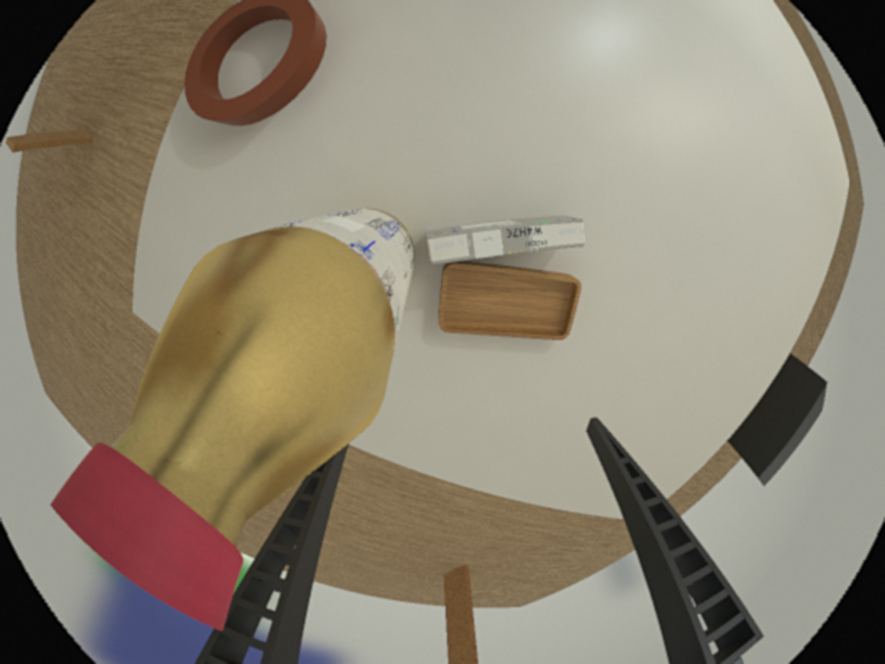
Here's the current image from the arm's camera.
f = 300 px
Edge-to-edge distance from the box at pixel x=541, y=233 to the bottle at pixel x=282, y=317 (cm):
1.0
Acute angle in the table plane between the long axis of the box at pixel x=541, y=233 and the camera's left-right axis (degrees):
9
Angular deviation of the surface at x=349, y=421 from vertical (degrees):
26
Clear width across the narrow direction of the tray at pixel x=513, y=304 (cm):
4.2
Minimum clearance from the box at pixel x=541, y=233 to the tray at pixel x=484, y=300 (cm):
0.5
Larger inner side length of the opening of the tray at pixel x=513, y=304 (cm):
9.2
